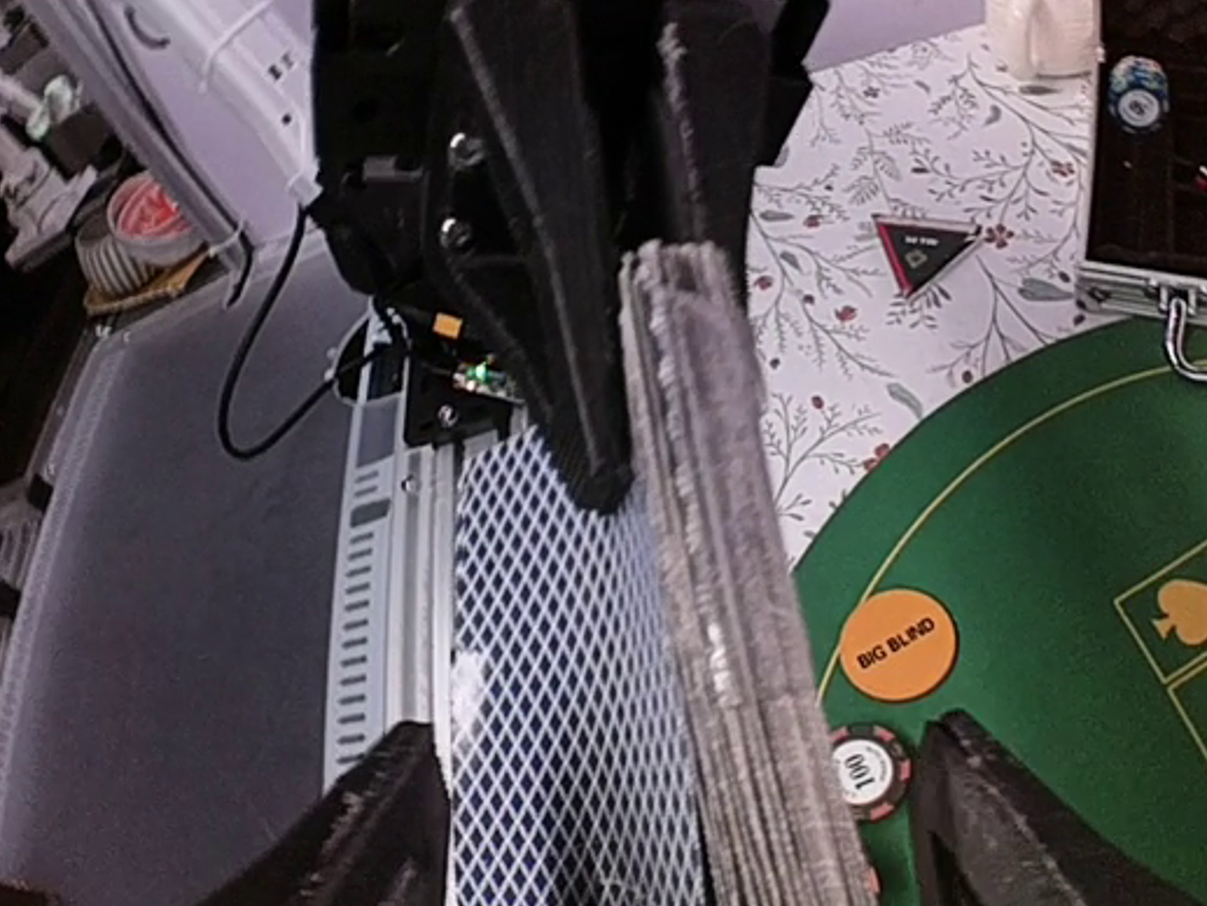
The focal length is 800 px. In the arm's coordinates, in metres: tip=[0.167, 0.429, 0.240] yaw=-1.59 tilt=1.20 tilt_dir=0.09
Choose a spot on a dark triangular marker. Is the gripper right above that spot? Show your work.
Dark triangular marker: pixel (923, 251)
Going straight down, the gripper lands at: (857, 872)
Error right in the image ≈ 0.088 m
Error up in the image ≈ 0.316 m
Image right, in the arm's axes = (cos(yaw), sin(yaw)) = (cos(-1.59), sin(-1.59)) = (-0.019, -1.000)
Image up, in the arm's axes = (-sin(yaw), cos(yaw)) = (1.000, -0.019)
Move = error right × image right + error up × image up = 0.088 × (-0.019, -1.000) + 0.316 × (1.000, -0.019) = (0.314, -0.094) m
Target = tip + move = (0.167, 0.429) + (0.314, -0.094) = (0.481, 0.335) m
Length of the move = √(0.314² + (-0.094)²) = 0.328 m
Lined up (within 0.02 m)? 0.328 ≥ 0.02, so no
